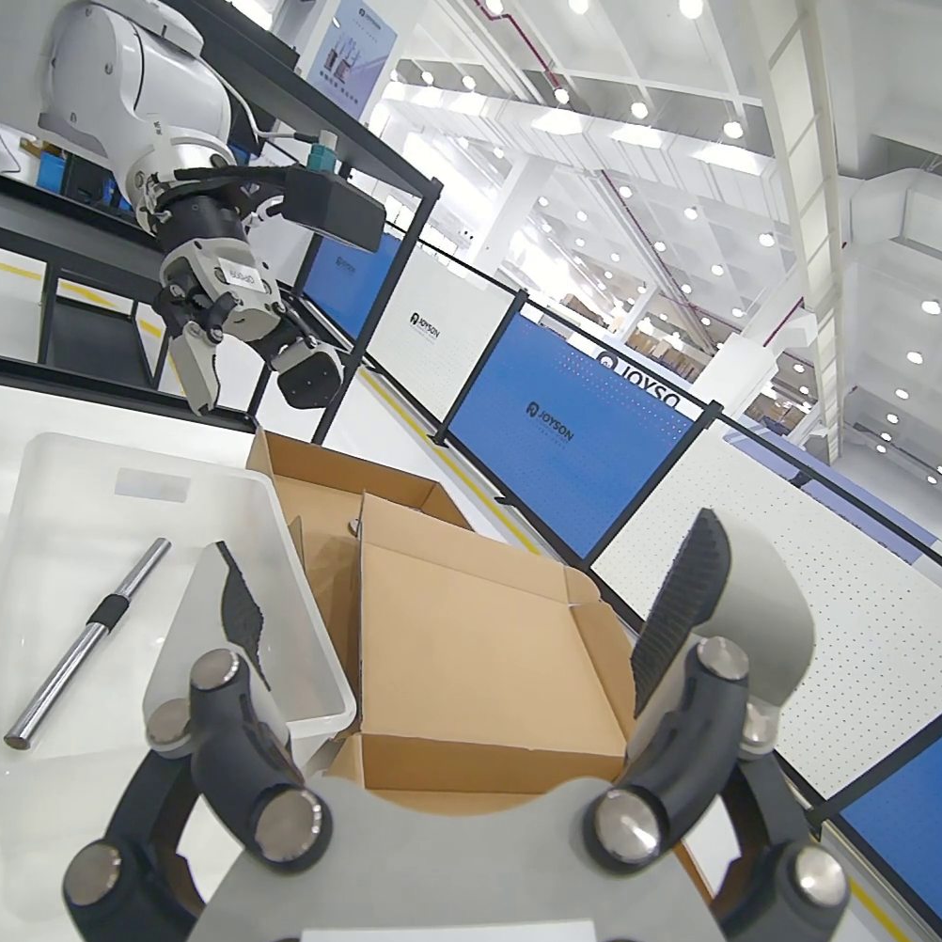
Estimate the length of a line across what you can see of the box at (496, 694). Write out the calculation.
Actual span: about 25.4 cm
Edge pixels: (495, 792), (498, 541)
Apparent span = sqrt((498 - 495)^2 + (792 - 541)^2) = 251 px
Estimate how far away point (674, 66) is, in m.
3.219
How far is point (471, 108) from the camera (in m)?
5.419
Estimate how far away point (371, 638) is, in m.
0.371
